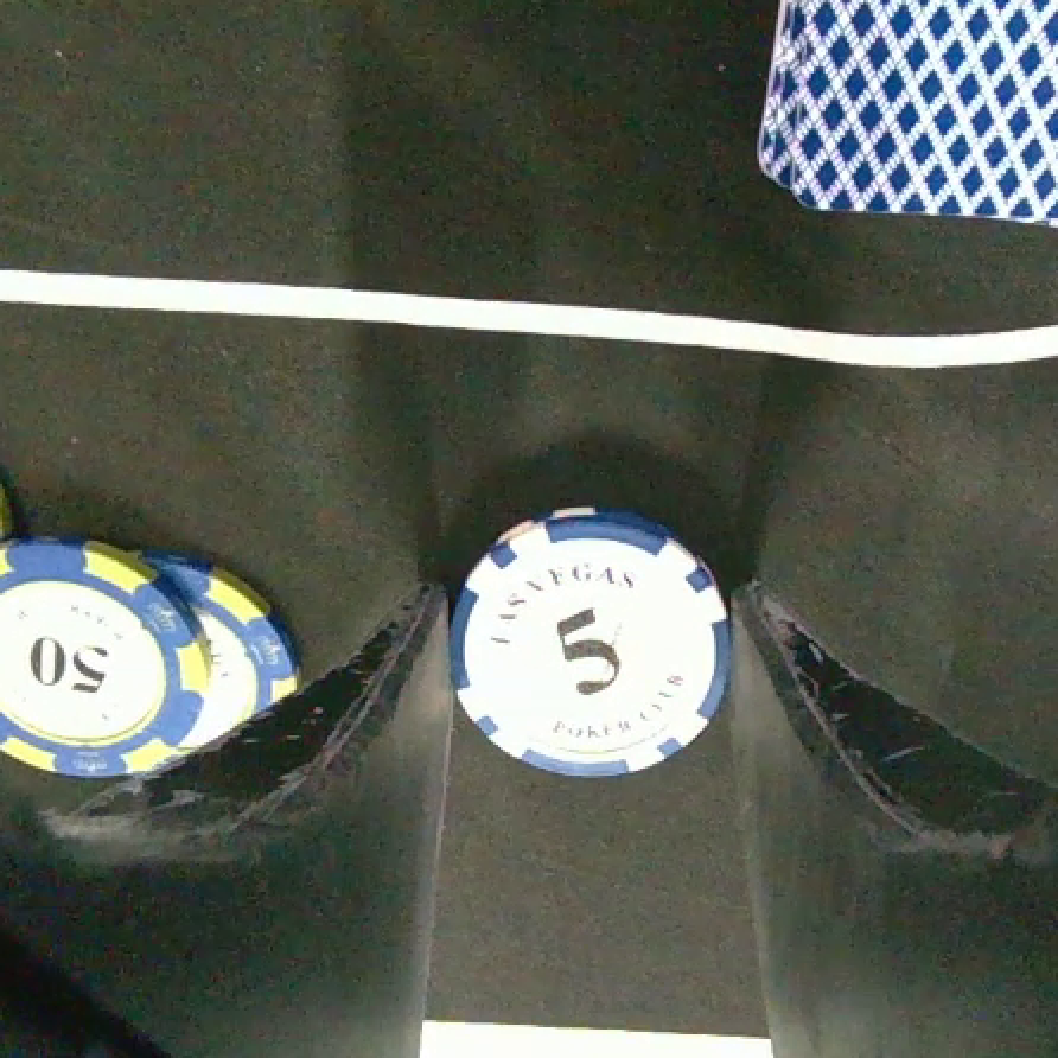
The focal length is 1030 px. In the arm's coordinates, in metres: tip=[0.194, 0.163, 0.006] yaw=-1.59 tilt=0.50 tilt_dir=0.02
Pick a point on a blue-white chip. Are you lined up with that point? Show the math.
Blue-white chip: pixel (591, 613)
Going straight down, the gripper lands at: (592, 612)
Offset right in the image: about 0.000 m
Offset up in the image: about 0.002 m
Image right, in the arm's axes = (cos(yaw), sin(yaw)) = (cos(-1.59), sin(-1.59)) = (-0.019, -1.000)
Image up, in the arm's axes = (-sin(yaw), cos(yaw)) = (1.000, -0.019)
Move = offset right * image right + offset up * image up = 0.000 * (-0.019, -1.000) + 0.002 * (1.000, -0.019) = (0.002, 0.000) m
Goal = tip + move = (0.194, 0.163) + (0.002, 0.000) = (0.196, 0.163) m
Distance to move = sqrt(0.002^2 + 0.000^2) = 0.002 m
Lined up (within 0.02 m)? 0.002 < 0.02, so yes
